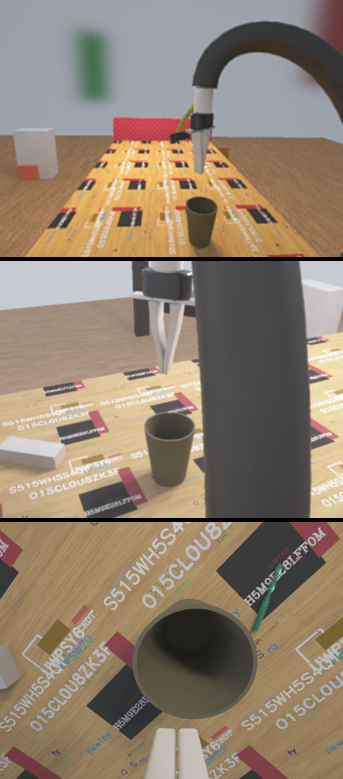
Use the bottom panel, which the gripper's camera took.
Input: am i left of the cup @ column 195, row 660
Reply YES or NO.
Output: YES.
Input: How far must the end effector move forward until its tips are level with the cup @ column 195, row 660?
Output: 18.2 centimetres.
